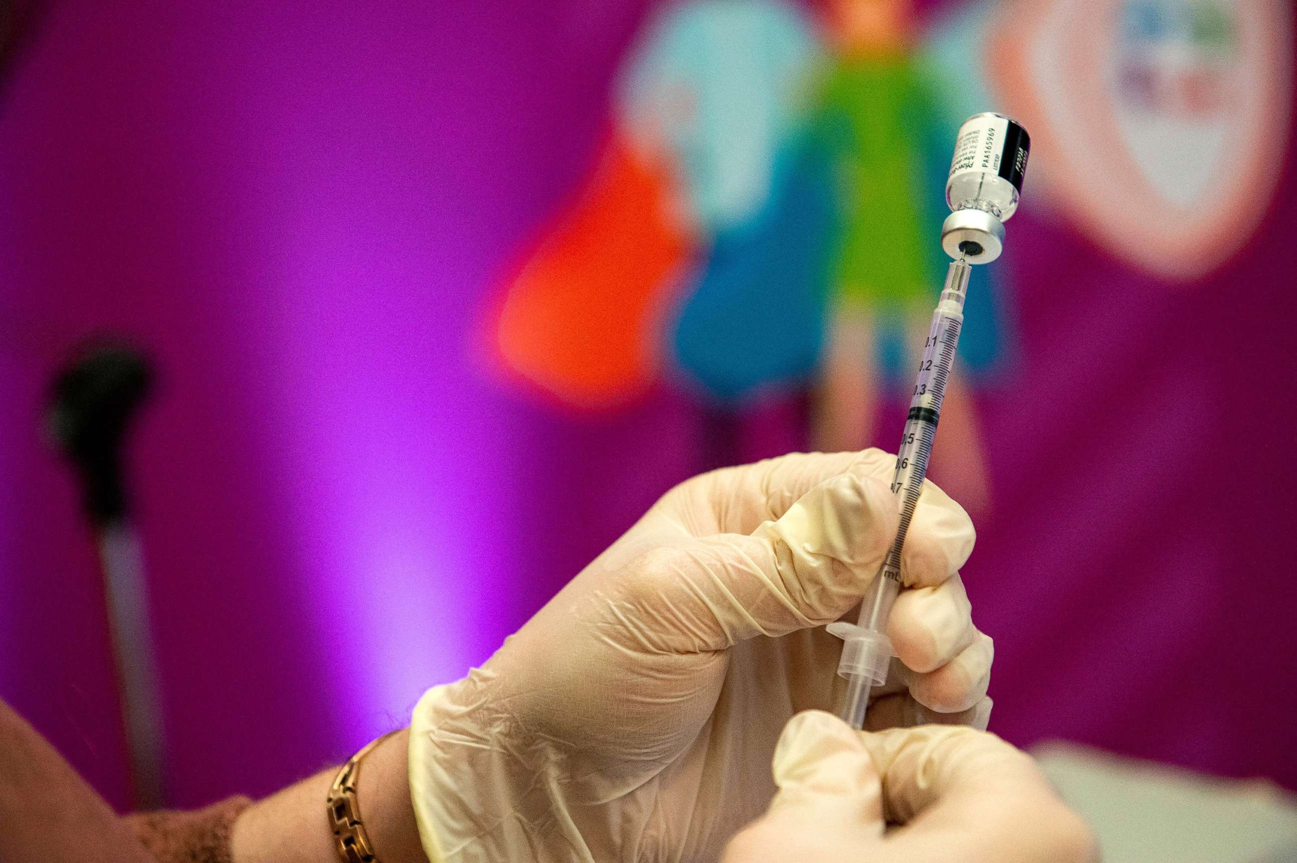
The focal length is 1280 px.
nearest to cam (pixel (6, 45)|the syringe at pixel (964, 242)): syringe at pixel (964, 242)
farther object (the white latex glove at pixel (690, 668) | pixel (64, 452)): pixel (64, 452)
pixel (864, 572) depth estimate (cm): 25.0
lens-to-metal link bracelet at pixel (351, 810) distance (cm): 28.9
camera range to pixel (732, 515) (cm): 29.5
